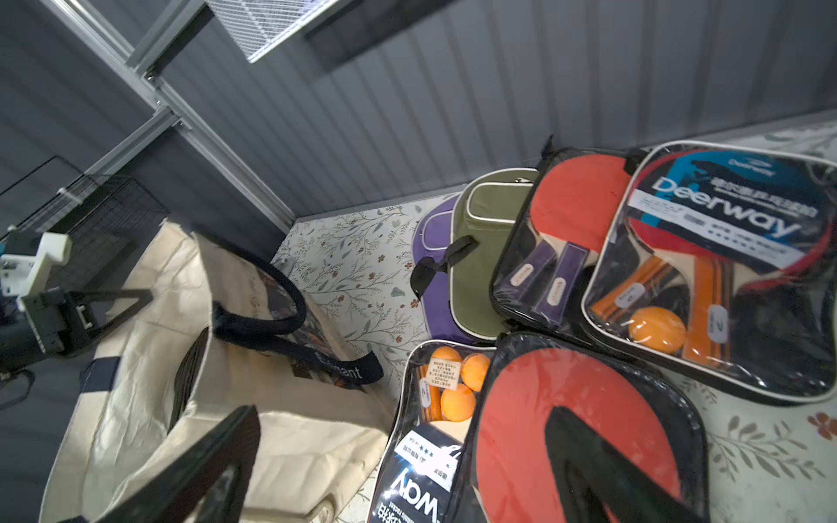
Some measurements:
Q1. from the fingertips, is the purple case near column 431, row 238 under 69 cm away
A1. Yes

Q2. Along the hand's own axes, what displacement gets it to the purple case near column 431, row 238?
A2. Right by 4.0 cm; down by 11.9 cm; forward by 42.3 cm

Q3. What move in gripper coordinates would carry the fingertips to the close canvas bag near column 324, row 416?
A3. Left by 8.2 cm; down by 16.9 cm; forward by 12.8 cm

